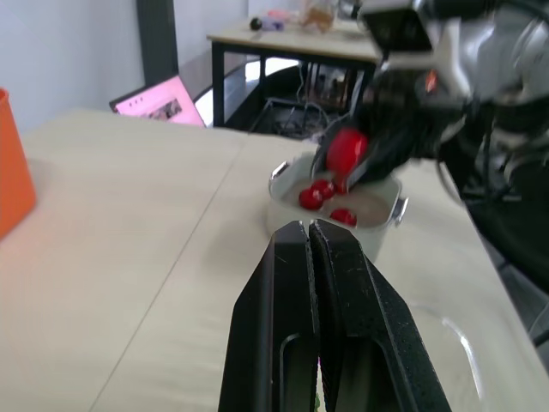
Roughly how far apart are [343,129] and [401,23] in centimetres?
7.5

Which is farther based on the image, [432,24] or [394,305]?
[432,24]

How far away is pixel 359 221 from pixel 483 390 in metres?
0.208

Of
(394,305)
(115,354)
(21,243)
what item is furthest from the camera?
(21,243)

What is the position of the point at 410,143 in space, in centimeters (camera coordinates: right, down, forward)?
(9.2, -4.2, 23.4)

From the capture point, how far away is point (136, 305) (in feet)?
1.106

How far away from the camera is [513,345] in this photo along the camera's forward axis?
341 millimetres

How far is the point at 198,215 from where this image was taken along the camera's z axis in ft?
1.517

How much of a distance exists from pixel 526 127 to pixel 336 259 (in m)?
0.343

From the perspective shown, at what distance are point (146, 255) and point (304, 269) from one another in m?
0.366

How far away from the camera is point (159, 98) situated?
1.001 m

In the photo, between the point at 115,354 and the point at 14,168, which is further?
the point at 14,168

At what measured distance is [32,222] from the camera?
421mm

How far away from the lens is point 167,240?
1.372 feet

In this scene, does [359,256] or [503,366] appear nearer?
[359,256]

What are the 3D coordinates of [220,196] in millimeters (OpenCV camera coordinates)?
(-84, -12, 501)

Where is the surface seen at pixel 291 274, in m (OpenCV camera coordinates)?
(0.003, 0.014, 0.068)

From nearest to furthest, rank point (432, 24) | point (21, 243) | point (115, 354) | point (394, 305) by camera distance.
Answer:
1. point (394, 305)
2. point (432, 24)
3. point (115, 354)
4. point (21, 243)

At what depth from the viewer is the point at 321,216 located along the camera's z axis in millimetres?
410

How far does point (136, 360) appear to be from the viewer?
0.291m

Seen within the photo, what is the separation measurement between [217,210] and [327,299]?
1.383 feet

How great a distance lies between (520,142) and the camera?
1.084ft

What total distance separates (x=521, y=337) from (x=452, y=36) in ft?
1.046
